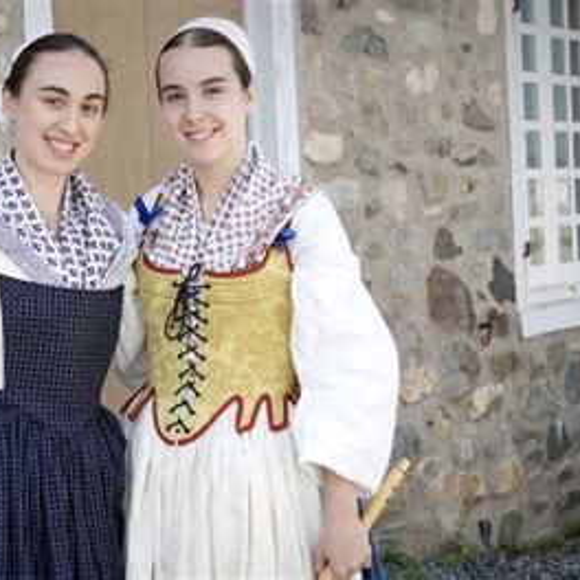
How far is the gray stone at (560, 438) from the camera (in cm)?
462.9
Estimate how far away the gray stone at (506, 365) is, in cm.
437.9
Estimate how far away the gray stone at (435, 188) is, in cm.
409.4
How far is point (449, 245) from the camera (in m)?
4.14
